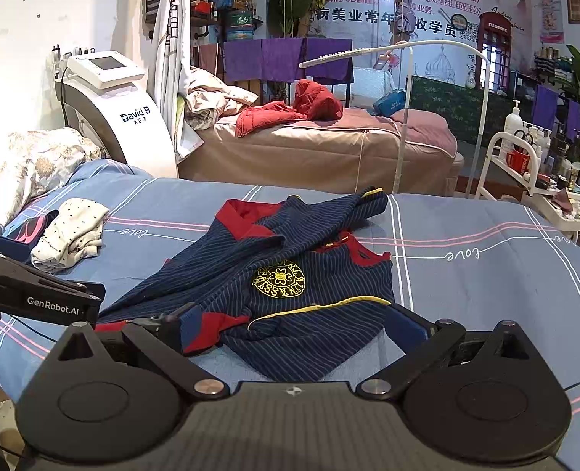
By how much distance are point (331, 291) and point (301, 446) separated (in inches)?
13.60

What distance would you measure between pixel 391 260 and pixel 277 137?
0.961m

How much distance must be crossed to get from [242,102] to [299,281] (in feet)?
4.863

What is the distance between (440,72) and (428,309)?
3655 mm

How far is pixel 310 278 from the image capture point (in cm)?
40.5

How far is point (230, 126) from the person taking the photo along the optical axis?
128.6 centimetres

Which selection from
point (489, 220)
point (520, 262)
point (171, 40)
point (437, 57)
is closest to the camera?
point (520, 262)

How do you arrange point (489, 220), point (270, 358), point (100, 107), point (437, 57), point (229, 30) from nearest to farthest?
point (270, 358)
point (489, 220)
point (100, 107)
point (229, 30)
point (437, 57)

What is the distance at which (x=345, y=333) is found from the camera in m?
0.312

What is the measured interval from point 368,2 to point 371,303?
391.7cm

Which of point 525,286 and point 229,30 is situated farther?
point 229,30

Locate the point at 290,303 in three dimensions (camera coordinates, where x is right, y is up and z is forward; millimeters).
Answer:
(0, -88, 360)

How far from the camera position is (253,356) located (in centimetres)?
29.2

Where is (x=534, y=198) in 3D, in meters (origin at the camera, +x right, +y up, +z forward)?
(0.888, 0.134, 0.745)

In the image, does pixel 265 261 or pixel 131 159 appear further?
pixel 131 159

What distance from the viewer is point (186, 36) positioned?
1054 millimetres

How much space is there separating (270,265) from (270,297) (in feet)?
0.191

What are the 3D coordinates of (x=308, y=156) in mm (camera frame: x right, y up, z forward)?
(83, 354, 1251)

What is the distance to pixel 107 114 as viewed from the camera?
2.791ft

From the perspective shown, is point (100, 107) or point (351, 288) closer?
point (351, 288)

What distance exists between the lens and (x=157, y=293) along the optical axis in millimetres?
354

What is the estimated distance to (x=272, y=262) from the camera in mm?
390

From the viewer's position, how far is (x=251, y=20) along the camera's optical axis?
2.066 m
